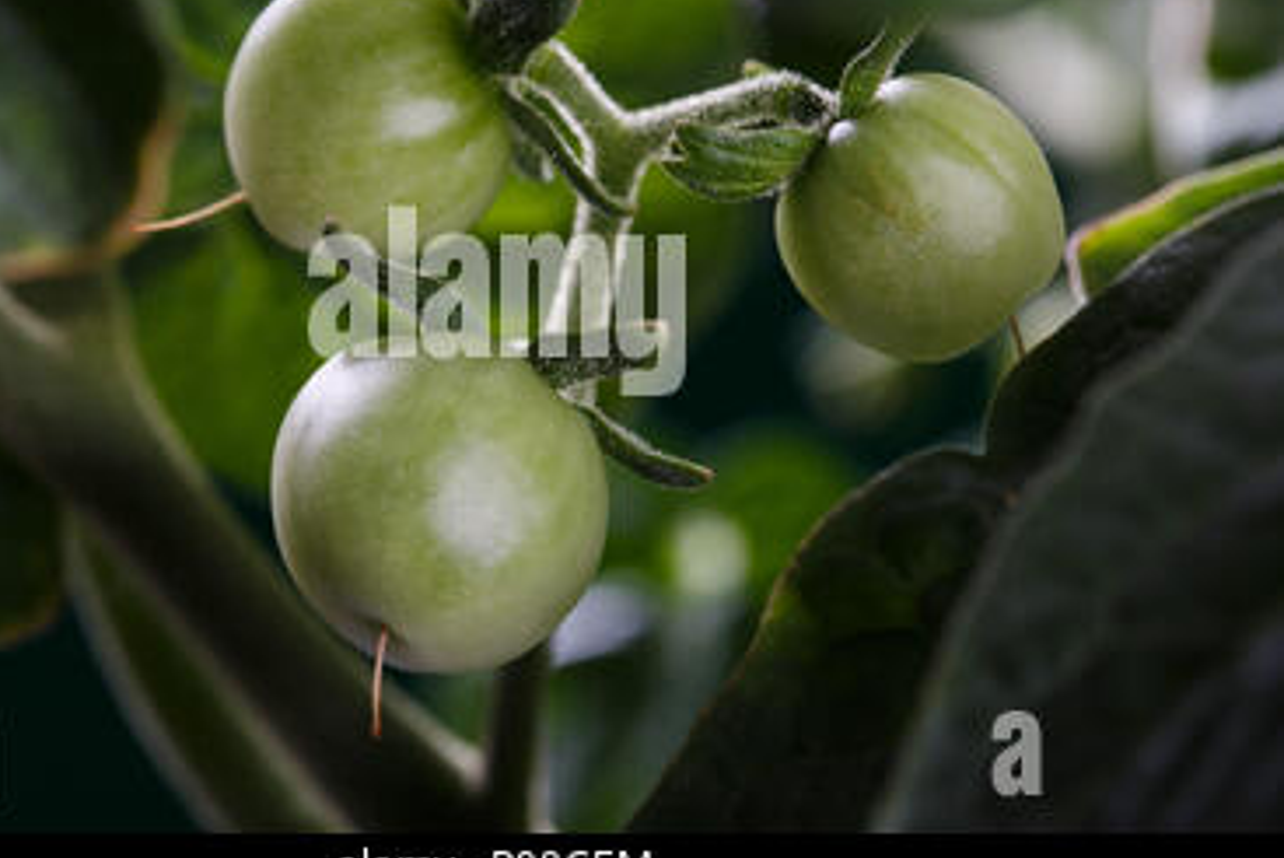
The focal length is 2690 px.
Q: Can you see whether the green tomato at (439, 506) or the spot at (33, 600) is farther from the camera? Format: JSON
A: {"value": "spot at (33, 600)"}
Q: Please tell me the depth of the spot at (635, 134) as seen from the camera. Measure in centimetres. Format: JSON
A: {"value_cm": 20.1}
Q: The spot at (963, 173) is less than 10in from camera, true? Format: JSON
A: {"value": true}
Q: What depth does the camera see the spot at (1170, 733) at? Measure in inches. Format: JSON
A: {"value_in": 6.7}
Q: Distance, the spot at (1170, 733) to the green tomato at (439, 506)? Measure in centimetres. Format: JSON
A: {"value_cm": 5.2}
